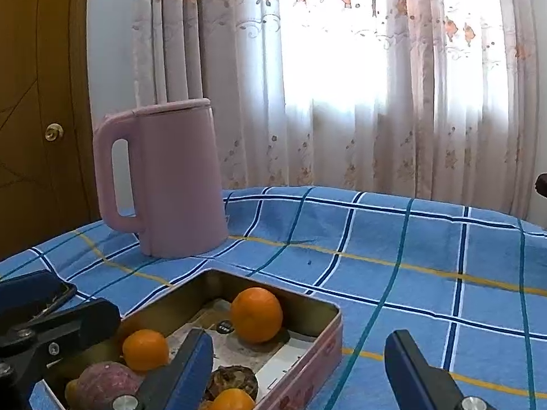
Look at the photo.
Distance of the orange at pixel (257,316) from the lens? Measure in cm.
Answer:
27.9 centimeters
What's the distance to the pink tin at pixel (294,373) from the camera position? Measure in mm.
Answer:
207 millimeters
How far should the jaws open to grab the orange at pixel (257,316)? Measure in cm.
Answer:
4.4 centimeters
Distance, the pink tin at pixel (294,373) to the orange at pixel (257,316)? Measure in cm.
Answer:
8.1 centimeters
